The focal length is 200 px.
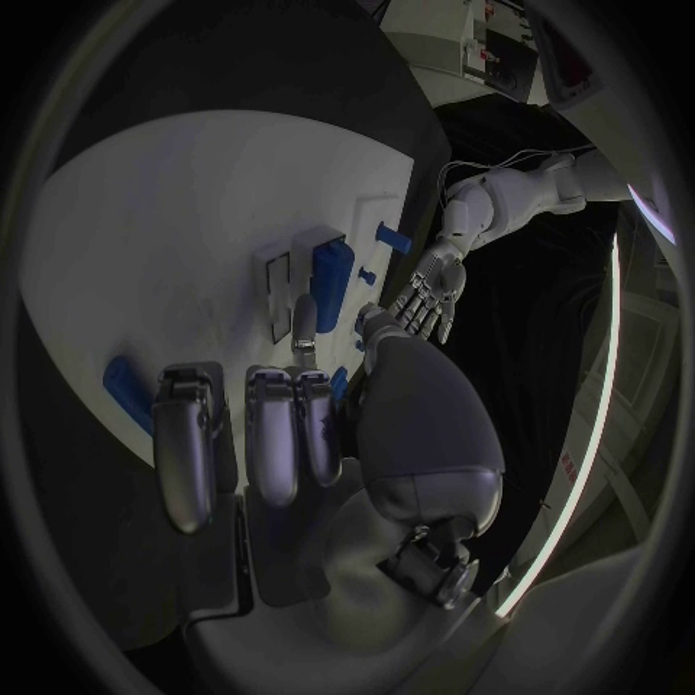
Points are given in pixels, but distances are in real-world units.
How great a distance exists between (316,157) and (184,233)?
0.094 metres

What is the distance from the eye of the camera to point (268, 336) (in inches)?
5.90

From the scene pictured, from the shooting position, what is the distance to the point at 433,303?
1.078 feet

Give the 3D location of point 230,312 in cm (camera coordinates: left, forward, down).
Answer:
(6.9, 10.8, -1.7)

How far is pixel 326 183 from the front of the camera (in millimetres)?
129

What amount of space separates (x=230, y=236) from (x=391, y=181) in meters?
0.217

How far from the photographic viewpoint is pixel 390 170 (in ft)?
0.652

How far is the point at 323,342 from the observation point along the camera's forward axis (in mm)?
247

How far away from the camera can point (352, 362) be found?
41.5 centimetres

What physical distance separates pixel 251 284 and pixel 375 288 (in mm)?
252

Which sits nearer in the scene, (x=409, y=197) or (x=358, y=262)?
(x=358, y=262)

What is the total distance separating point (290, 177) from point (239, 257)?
0.167 ft

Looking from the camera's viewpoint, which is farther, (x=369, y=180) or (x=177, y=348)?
(x=369, y=180)

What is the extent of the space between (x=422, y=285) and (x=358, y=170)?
0.225 m

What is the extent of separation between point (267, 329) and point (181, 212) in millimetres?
92

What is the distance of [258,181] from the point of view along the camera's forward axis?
8.6 centimetres

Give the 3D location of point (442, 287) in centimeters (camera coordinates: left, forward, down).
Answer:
(-17.6, 31.2, -8.4)

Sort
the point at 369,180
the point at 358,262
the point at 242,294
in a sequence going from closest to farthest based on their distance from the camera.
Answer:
the point at 242,294 → the point at 369,180 → the point at 358,262

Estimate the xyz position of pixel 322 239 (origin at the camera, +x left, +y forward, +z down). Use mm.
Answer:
(15, 132, -62)

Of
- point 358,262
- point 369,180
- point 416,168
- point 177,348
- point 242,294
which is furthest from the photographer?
point 416,168

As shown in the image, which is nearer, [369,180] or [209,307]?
[209,307]

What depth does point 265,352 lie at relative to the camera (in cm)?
15.6

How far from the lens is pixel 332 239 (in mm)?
136
